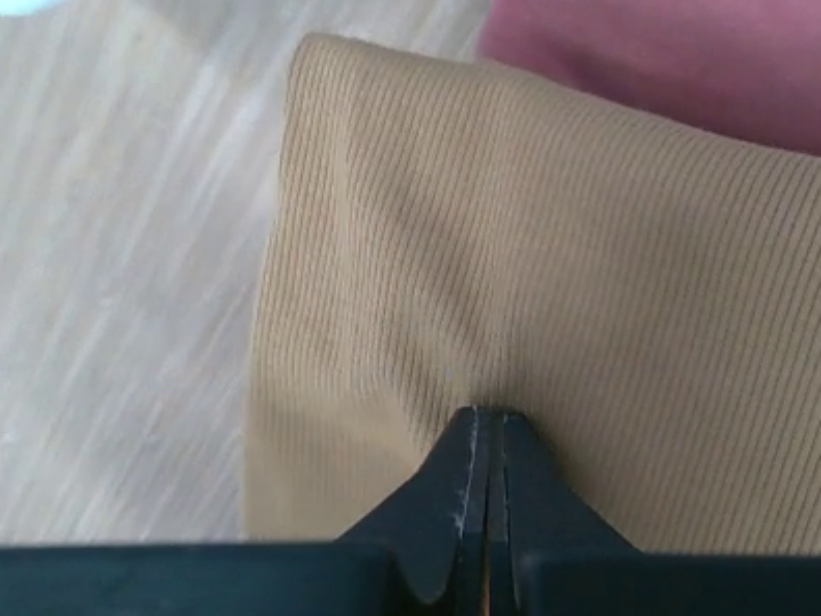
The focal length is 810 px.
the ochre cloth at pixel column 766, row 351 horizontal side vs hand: Right.
